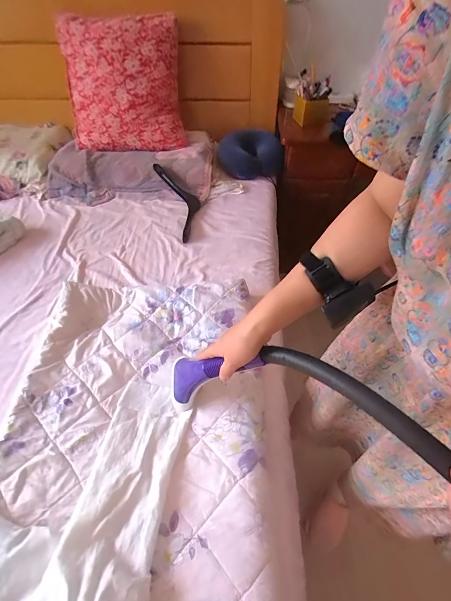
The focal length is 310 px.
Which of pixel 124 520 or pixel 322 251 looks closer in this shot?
pixel 322 251

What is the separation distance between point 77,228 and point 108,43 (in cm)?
73.4

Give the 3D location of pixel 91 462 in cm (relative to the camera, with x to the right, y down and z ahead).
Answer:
(-25.0, 30.4, 57.6)

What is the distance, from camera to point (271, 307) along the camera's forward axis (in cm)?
42.5

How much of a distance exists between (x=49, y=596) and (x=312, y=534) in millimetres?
832

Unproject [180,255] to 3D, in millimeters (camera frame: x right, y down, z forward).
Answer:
(-149, -150, 1027)

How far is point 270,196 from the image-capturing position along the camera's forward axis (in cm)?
123.6

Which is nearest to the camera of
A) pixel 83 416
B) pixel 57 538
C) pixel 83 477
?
pixel 57 538

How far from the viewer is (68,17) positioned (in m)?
1.27

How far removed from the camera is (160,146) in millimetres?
1344

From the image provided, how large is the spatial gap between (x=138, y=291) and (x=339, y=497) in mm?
936

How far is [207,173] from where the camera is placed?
125.0 cm

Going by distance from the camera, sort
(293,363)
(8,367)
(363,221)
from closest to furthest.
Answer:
1. (363,221)
2. (293,363)
3. (8,367)

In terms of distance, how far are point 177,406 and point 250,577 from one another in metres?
0.30

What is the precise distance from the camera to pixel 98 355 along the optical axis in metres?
0.71

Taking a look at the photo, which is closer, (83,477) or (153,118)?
(83,477)

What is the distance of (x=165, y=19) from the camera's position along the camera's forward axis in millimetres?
1205

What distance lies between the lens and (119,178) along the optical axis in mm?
1332

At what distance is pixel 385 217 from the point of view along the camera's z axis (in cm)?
37.1

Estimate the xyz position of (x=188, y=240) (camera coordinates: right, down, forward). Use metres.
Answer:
(-0.129, -0.207, 1.068)

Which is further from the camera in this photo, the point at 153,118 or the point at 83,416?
the point at 153,118

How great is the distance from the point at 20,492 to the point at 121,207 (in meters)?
0.99

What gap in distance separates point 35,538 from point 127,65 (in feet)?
4.89
